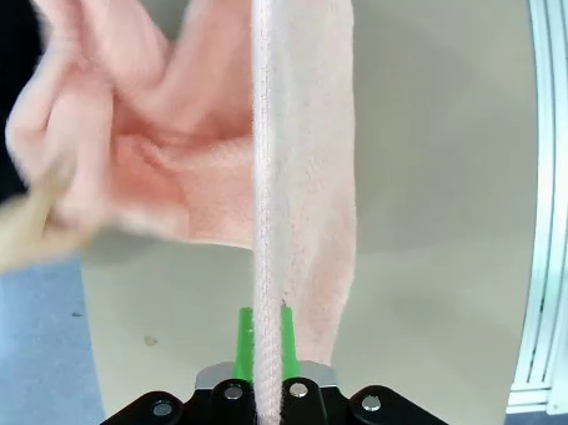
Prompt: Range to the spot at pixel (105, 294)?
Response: 59.9 cm

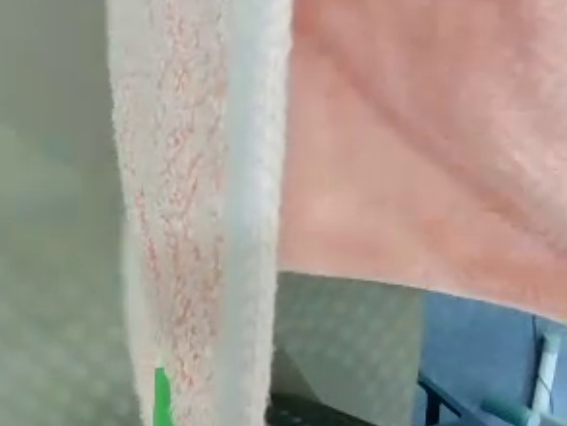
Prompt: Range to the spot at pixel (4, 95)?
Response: 45.8 cm

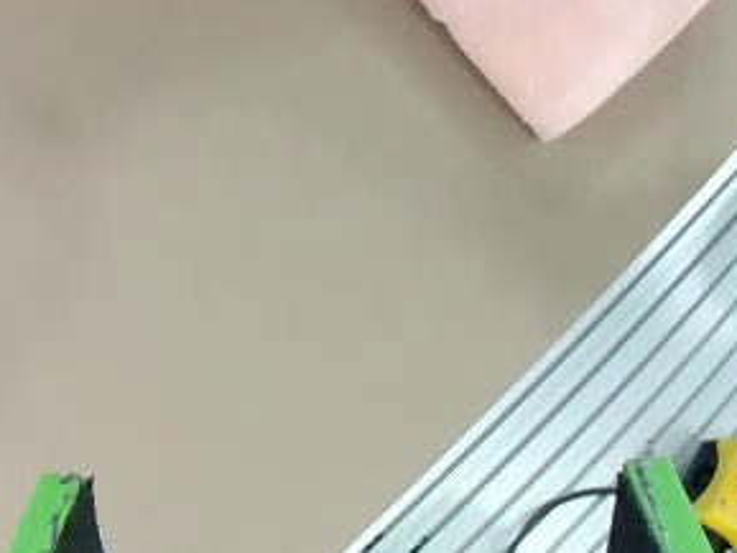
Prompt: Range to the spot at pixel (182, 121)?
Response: 59.1 cm

